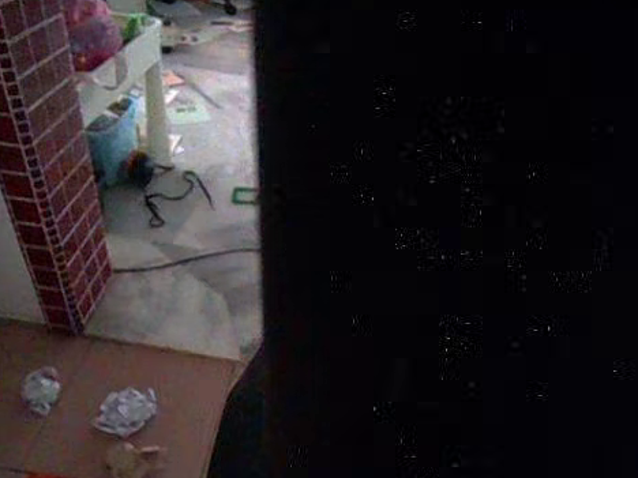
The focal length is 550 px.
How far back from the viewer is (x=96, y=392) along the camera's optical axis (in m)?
1.01

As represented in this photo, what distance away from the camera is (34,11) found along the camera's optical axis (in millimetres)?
809

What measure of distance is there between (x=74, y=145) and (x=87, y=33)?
0.26m

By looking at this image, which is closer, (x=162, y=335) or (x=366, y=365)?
(x=366, y=365)

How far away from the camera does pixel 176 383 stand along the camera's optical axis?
104.5 cm

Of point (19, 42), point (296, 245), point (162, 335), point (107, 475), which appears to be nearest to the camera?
point (296, 245)

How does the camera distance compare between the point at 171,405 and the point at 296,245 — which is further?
the point at 171,405

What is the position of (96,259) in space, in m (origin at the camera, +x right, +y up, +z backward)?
(-0.451, -0.041, -1.130)

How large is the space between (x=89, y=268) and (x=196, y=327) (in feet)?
0.79

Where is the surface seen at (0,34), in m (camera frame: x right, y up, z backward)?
(-0.420, 0.270, -0.743)

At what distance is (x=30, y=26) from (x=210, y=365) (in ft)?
2.13

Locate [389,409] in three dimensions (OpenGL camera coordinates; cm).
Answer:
(0.8, -1.9, -6.0)

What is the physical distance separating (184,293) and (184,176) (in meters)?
0.47

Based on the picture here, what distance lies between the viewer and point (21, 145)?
83.6cm

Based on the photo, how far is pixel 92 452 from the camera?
0.93m

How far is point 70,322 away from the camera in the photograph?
1084 mm

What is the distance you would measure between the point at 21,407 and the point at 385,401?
3.596 ft

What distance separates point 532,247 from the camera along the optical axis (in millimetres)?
51

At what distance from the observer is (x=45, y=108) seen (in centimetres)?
86.9

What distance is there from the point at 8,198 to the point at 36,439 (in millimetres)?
404

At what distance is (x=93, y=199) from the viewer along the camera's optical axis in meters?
1.09

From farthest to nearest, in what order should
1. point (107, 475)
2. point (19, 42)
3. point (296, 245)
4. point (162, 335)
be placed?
point (162, 335), point (107, 475), point (19, 42), point (296, 245)

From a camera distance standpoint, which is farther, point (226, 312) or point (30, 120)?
point (226, 312)
